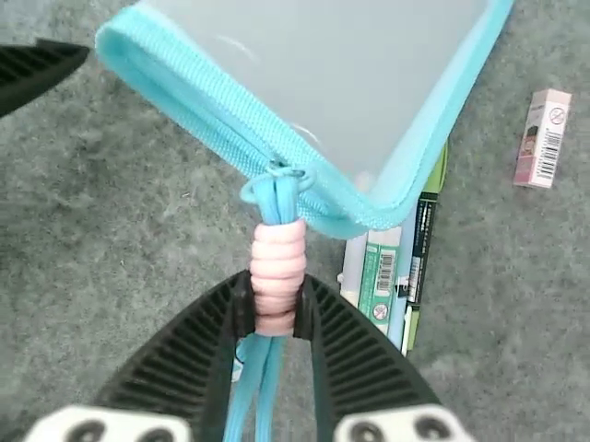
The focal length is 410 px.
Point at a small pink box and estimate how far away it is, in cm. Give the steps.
Pixel: (539, 139)
Edge pixels: (531, 185), (553, 90)
Apparent span = √((553 − 531)² + (185 − 90)²) = 98 px
Actual span ≈ 6.4 cm
Distance from the camera = focal length × actual span ÷ apparent span = 410 × 6.4 ÷ 98 = 26.8 cm
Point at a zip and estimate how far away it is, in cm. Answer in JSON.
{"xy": [277, 174], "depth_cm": 12.0}
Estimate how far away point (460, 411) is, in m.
0.278
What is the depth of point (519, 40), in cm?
27.3
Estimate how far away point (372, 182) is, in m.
0.252
